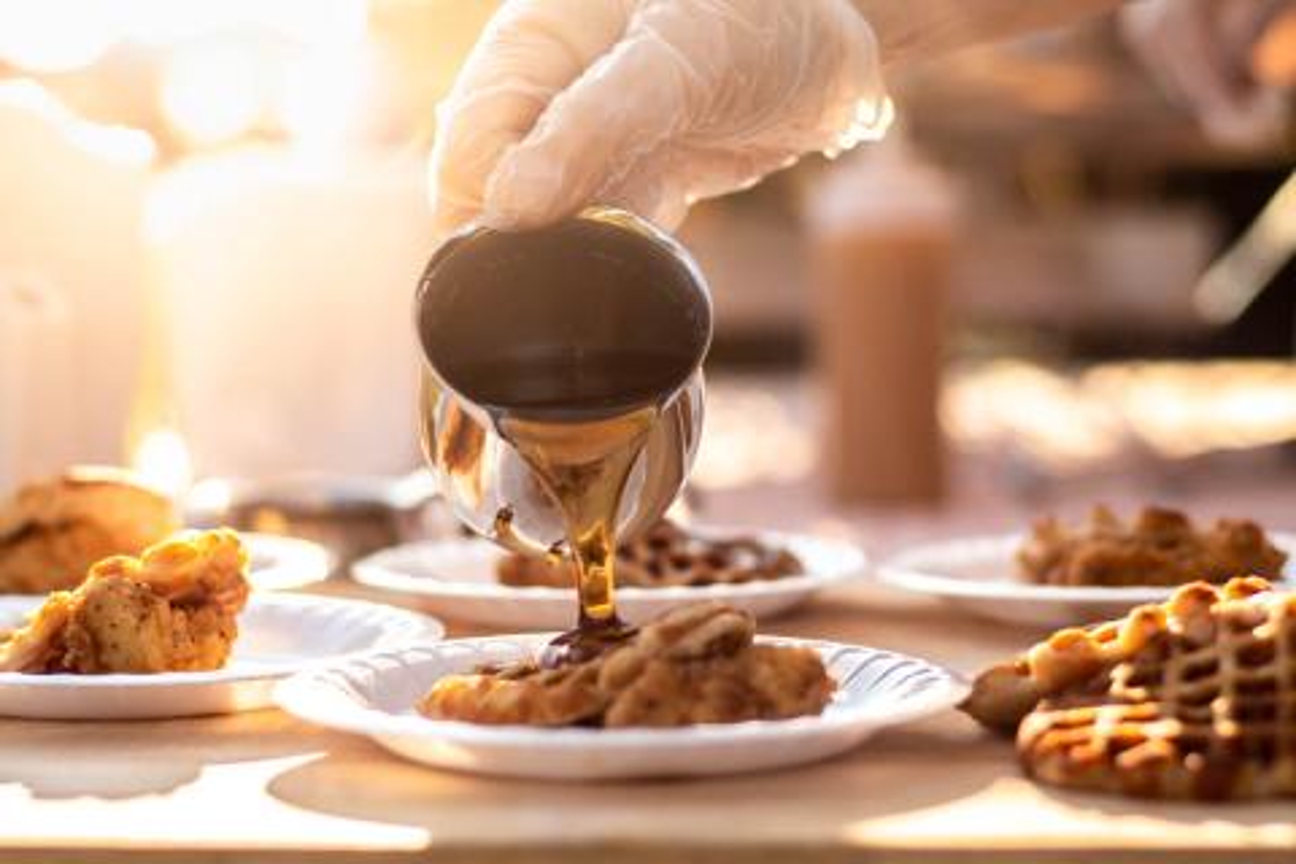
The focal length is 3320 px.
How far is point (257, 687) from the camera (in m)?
1.145
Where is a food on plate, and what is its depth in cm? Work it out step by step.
Pixel: (646, 679)
Opposite edges: (419, 706), (819, 662)
Apparent span = √((819 − 419)² + (706 − 662)²) = 402 px
Actual span ≈ 12.5 cm
Distance from the camera = focal length × actual span ÷ apparent span = 3320 × 12.5 ÷ 402 = 103.2 cm
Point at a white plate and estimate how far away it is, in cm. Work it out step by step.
Pixel: (611, 749)
Opposite edges: (282, 706), (951, 706)
Apparent span = 951 − 282 = 669 px
Actual span ≈ 20.5 cm
Distance from the camera = focal length × actual span ÷ apparent span = 3320 × 20.5 ÷ 669 = 101.7 cm
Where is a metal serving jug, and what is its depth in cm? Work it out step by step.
Pixel: (560, 363)
Opposite edges: (460, 519), (646, 222)
Apparent span = √((646 − 460)² + (519 − 222)²) = 350 px
Actual span ≈ 12.0 cm
Distance from the camera = focal length × actual span ÷ apparent span = 3320 × 12.0 ÷ 350 = 113.8 cm
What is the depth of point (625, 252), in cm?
114.3
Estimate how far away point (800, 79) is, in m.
1.369
